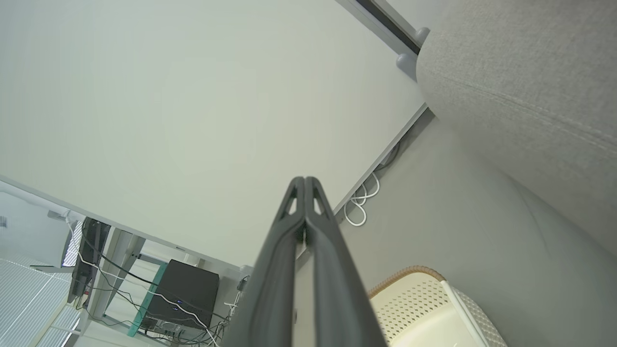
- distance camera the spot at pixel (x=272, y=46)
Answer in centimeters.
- The depth is 60.4 cm.
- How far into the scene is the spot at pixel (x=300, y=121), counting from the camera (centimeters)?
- About 71.0 cm from the camera.
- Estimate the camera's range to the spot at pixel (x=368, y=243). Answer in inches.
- It's roughly 30.2 in from the lens.
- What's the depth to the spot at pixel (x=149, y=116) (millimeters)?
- 657 mm or so.
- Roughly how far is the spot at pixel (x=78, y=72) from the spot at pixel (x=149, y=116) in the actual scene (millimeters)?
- About 194 mm apart.
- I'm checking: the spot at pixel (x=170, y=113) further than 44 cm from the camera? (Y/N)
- Y
